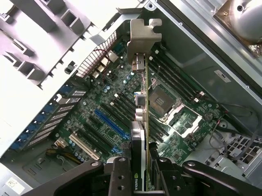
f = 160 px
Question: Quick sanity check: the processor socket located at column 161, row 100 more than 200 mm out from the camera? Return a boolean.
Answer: true

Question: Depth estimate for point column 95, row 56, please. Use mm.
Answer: The z-distance from the camera to point column 95, row 56 is 312 mm.

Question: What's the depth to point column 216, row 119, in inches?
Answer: The estimated depth of point column 216, row 119 from the camera is 15.4 in.

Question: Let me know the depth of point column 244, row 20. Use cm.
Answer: The range from the camera to point column 244, row 20 is 38.3 cm.

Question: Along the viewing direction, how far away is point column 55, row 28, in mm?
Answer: Relative to the camera, point column 55, row 28 sits at a depth of 387 mm.

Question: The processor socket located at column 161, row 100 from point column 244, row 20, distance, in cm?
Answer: From the processor socket located at column 161, row 100 to point column 244, row 20 it is 27.8 cm.

